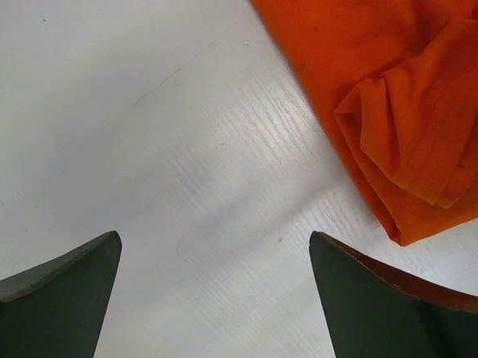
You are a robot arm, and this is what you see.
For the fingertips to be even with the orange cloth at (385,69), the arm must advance 11.5 cm.
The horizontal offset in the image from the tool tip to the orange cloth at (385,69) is 11.0 cm right.
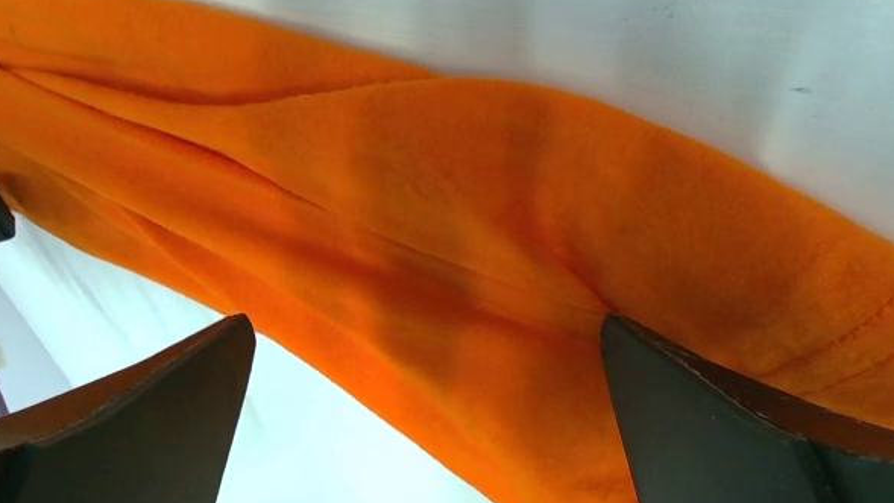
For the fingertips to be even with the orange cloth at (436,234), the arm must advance 2.5 cm.
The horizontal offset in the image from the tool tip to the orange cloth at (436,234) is 0.3 cm right.
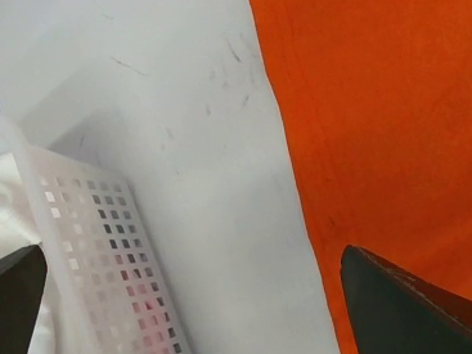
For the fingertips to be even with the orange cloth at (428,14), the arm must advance 13.4 cm.
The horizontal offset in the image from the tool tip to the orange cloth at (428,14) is 11.1 cm right.
